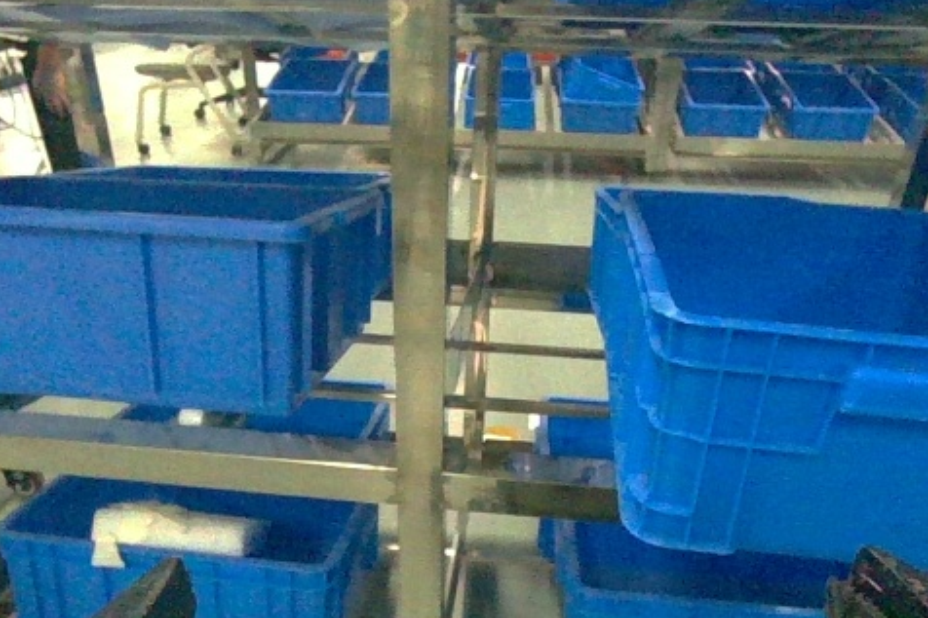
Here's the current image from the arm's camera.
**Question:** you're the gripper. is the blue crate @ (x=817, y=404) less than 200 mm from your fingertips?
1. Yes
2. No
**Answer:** 2

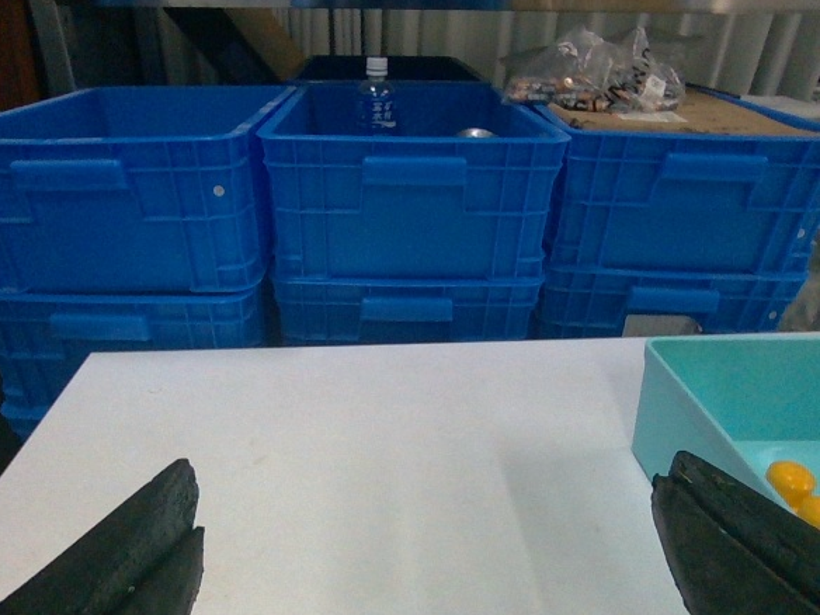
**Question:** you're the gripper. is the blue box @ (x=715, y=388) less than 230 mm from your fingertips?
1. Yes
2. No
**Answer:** 2

